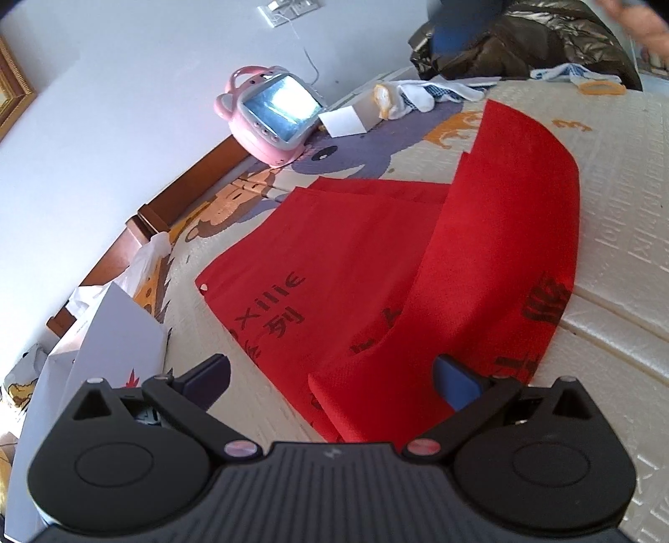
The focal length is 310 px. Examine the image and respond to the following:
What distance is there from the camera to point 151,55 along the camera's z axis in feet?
1.72

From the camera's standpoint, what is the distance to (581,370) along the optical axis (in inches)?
4.25

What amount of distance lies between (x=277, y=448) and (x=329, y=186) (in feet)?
1.12

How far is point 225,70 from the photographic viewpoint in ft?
2.10

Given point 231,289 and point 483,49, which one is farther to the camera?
point 483,49

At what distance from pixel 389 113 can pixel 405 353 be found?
0.41 meters

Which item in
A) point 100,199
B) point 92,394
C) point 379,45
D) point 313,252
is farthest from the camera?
point 379,45

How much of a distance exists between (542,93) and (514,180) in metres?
0.33

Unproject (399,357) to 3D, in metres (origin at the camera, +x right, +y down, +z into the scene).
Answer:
(0.034, 0.037, 0.148)

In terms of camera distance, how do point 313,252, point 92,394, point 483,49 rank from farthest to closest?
point 483,49
point 313,252
point 92,394

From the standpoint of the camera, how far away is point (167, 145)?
651mm

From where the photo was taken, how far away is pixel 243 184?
2.045 feet

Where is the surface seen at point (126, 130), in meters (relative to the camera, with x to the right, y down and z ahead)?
(-0.508, -0.381, 0.579)

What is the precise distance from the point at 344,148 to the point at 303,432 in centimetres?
41.9

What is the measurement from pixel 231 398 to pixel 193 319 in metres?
0.15

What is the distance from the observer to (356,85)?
83.1cm

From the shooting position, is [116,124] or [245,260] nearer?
[245,260]

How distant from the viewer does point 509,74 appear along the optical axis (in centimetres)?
49.6

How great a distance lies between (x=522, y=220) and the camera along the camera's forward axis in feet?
0.44

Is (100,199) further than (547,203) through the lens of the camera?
Yes

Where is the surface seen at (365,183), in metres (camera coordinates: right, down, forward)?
(0.036, -0.109, 0.326)

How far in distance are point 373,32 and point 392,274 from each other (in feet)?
3.30

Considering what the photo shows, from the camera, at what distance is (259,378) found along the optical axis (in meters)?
0.22
